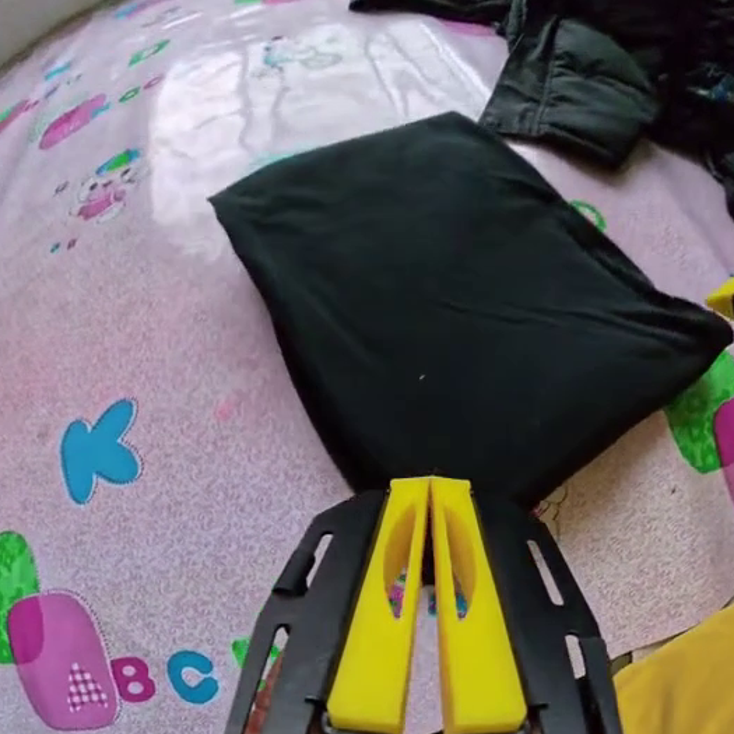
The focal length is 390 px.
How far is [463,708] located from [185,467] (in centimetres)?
26.3

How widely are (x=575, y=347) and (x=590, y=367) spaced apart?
1.7cm

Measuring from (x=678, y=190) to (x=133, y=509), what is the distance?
0.642 m

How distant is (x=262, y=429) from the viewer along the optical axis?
0.891 ft

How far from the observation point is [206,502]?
254 millimetres

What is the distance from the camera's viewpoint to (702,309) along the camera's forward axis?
25.7cm

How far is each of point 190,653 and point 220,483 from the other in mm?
124

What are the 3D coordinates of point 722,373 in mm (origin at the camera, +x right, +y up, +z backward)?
(321, 20, -273)

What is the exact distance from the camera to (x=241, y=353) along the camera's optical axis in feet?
0.975

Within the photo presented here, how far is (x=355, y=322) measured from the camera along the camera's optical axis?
25.3cm

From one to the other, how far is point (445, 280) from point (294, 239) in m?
0.107

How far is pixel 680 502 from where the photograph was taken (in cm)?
22.3

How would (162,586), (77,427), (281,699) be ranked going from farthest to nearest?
(77,427), (162,586), (281,699)

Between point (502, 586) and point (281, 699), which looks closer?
point (281, 699)

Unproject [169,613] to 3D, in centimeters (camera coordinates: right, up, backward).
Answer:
(-14.6, -16.0, -22.1)

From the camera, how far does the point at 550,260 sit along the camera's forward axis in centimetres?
28.1

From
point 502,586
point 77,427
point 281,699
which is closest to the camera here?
point 281,699

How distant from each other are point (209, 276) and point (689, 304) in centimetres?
39.7

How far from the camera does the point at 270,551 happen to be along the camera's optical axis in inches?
9.26

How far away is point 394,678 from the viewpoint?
0.054 meters

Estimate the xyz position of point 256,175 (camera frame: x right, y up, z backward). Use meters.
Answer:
(-0.089, 0.157, -0.303)

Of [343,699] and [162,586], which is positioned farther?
[162,586]
